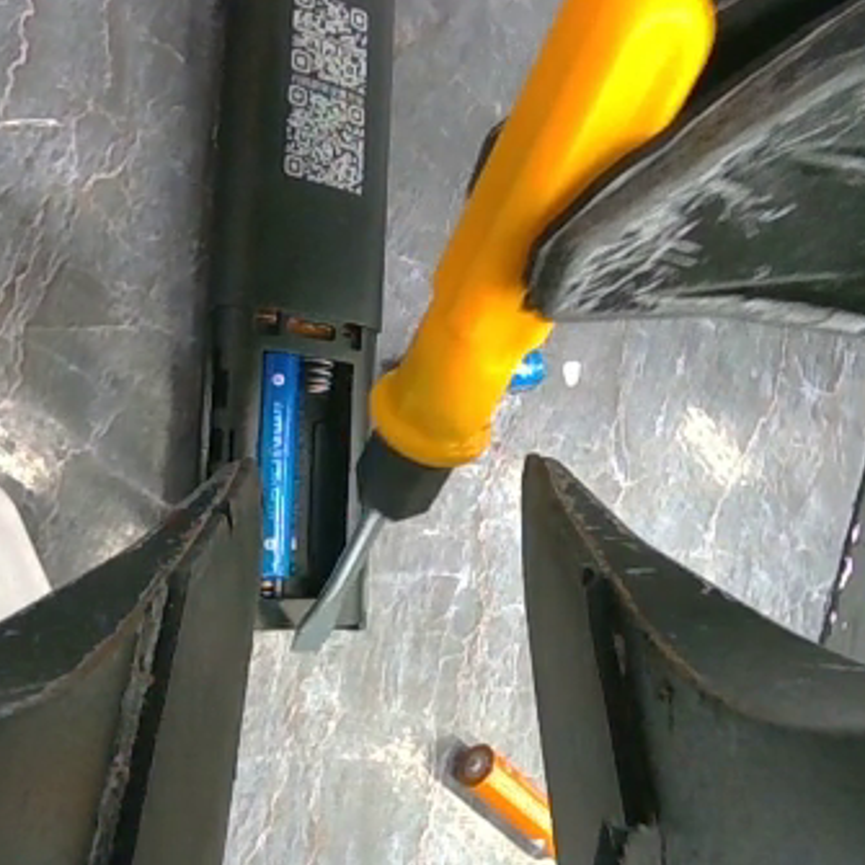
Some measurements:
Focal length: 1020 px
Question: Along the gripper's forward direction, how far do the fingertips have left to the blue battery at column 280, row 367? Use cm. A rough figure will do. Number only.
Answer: 4

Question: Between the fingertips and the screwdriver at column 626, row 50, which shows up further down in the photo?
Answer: the fingertips

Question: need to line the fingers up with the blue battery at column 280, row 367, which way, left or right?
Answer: left

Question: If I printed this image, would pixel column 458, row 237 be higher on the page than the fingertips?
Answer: yes

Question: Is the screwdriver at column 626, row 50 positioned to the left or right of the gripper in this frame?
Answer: right

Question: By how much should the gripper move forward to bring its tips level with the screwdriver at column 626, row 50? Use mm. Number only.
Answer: 15

